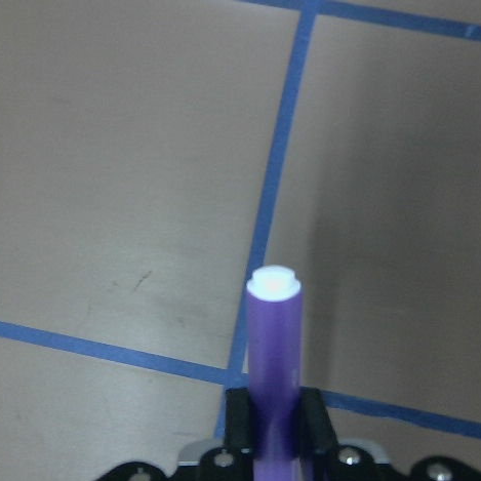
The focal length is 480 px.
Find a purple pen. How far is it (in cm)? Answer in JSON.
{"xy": [272, 287], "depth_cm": 13.5}
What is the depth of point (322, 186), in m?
0.299
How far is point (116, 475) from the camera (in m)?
0.106
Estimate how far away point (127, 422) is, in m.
0.309
